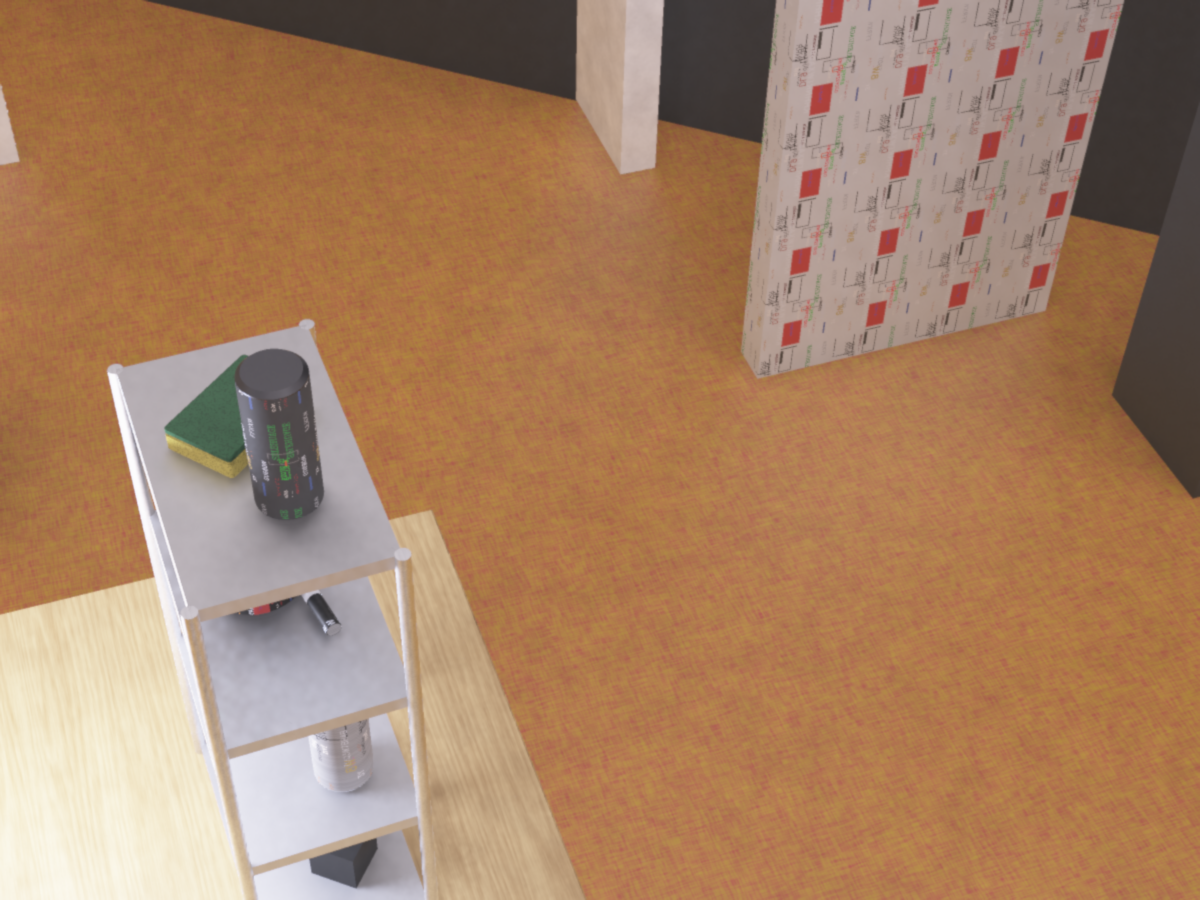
Between the can at 280,433 and the battery at 322,612, the nearer to the camera turns out to be the can.
Pixel 381,58 has a depth from the camera of 3.83 m.
Between pixel 543,712 and pixel 163,331, the object deeper in the scene is pixel 163,331.
The distance from the camera to pixel 205,628 comes out to 1.55 m.
Pixel 114,356 has a depth from the camera of 3.19 m.
The camera depth at pixel 141,657 is 1.98 m.
